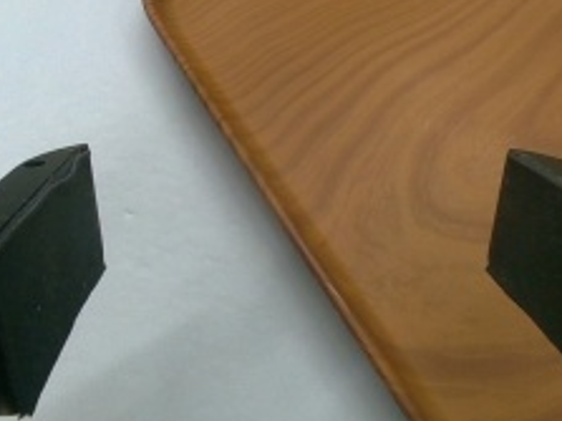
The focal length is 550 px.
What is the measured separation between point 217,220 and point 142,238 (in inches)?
0.87

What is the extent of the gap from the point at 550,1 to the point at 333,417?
0.148 meters

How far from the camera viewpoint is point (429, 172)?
0.514 ft

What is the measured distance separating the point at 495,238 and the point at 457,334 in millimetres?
38

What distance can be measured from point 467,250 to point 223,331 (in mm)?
68

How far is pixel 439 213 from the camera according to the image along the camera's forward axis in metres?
0.152

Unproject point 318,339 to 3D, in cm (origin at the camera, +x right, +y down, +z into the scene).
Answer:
(1.0, 3.3, 14.3)

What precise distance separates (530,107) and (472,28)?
3.3cm

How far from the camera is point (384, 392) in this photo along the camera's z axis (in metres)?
0.138

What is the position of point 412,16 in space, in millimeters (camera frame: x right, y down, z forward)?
(43, -64, 179)

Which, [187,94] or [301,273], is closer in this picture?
[301,273]

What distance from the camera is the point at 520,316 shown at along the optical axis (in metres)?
0.141

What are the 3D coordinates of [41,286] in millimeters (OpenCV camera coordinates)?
(-36, 11, 81)

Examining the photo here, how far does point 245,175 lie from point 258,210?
0.039ft

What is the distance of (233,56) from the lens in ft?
0.572

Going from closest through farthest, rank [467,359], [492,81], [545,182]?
1. [545,182]
2. [467,359]
3. [492,81]

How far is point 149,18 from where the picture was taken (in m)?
0.171

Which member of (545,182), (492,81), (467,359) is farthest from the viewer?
(492,81)

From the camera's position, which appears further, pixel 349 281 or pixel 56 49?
pixel 56 49

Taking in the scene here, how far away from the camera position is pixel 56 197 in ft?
0.283

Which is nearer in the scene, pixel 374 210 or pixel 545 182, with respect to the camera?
pixel 545 182

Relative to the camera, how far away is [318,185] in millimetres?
156

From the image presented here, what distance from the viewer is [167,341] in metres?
0.144
